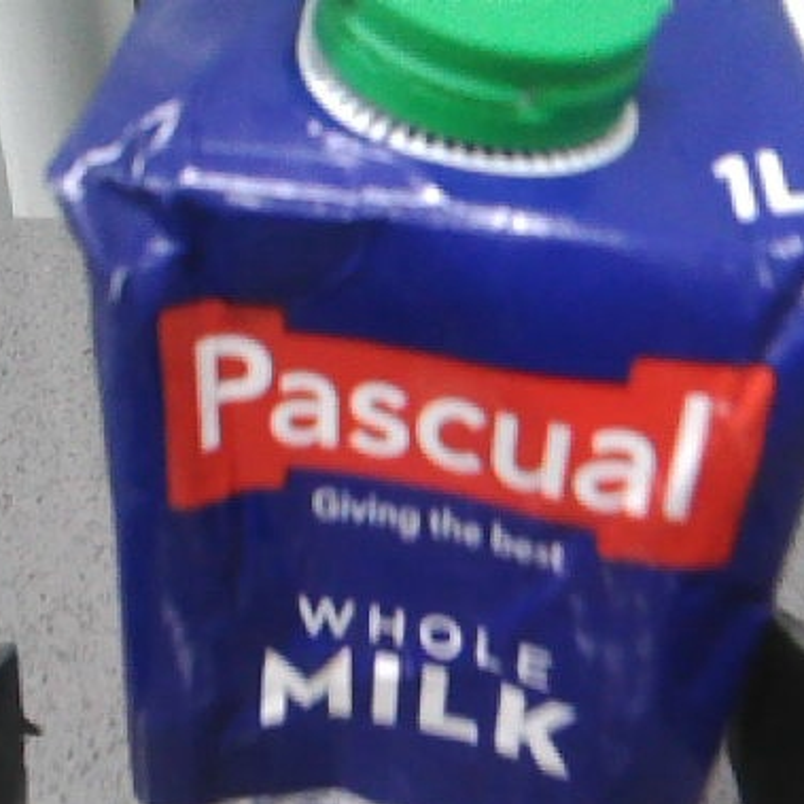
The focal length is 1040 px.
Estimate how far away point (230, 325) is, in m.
0.093
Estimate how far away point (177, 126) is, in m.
0.091
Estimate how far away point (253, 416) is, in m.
0.099
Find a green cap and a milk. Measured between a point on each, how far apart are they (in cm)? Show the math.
Green cap: at (480, 51), depth ~ 8.4 cm
Milk: at (472, 533), depth ~ 10.3 cm
Offset across the image ~ 4.0 cm
Depth offset = 10.3 - 8.4 = 1.9 cm
Straight-line distance = sqrt(offset across the image**2 + depth offset**2) = sqrt(4.0**2 + 1.9**2) = 4.4 cm
